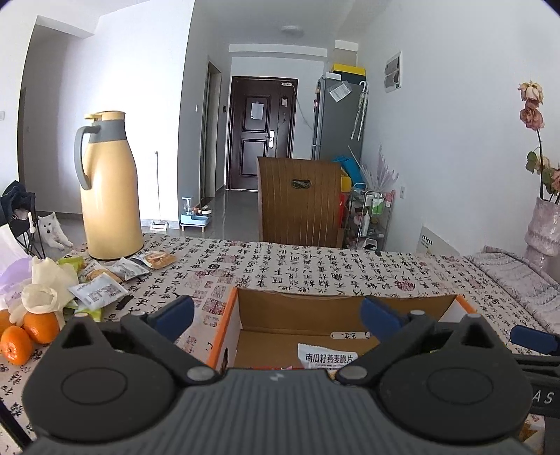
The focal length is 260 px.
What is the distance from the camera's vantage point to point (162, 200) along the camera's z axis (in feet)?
8.545

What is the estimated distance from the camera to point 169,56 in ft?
6.806

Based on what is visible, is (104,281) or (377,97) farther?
(377,97)

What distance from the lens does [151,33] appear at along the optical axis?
194.8cm

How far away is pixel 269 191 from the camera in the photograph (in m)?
1.100

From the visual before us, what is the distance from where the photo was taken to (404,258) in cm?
61.1

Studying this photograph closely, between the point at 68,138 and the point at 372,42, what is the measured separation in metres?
3.798

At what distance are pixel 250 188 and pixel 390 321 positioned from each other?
475.3 centimetres

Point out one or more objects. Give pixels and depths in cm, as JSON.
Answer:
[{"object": "yellow jug", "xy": [109, 189], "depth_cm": 44.0}]

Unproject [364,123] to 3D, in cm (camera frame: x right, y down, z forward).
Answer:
(100.0, -127.2, 273.8)

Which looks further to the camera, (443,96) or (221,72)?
(221,72)

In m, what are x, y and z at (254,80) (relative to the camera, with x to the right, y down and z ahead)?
(-0.415, -2.733, 4.100)

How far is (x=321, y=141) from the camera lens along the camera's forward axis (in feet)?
9.378

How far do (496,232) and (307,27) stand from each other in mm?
3534

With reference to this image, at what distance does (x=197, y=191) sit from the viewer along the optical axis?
3316 mm

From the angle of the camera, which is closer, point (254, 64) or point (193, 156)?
point (193, 156)

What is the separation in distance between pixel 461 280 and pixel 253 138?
175.71 inches

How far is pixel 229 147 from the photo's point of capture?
14.784 feet
